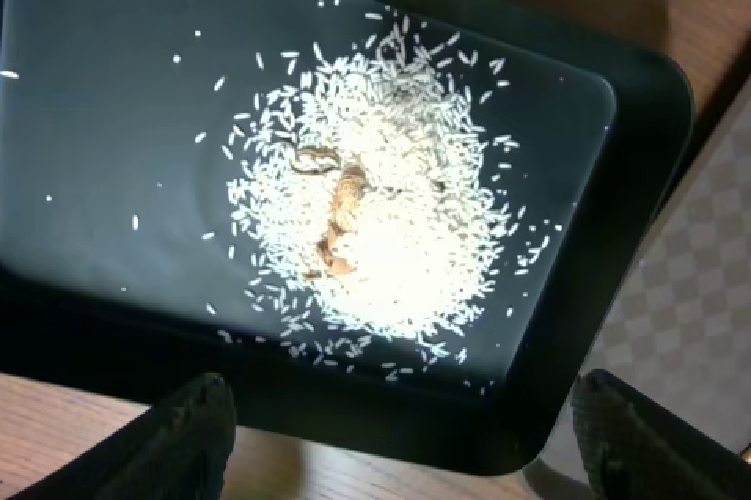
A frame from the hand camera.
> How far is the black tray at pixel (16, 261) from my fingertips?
21.5 cm
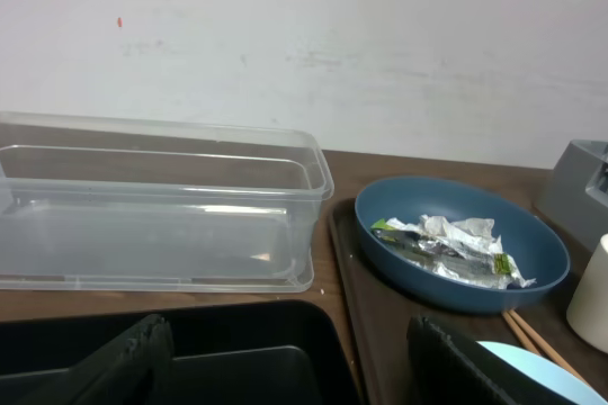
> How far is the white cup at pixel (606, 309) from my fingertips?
32.4 cm
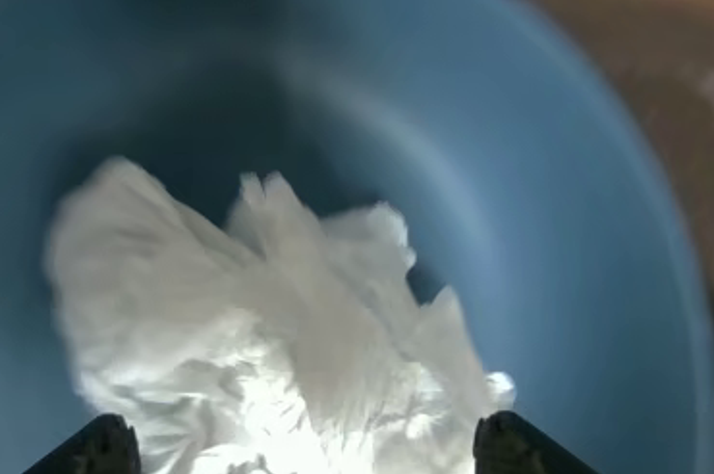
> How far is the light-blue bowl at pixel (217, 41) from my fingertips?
10.3 cm
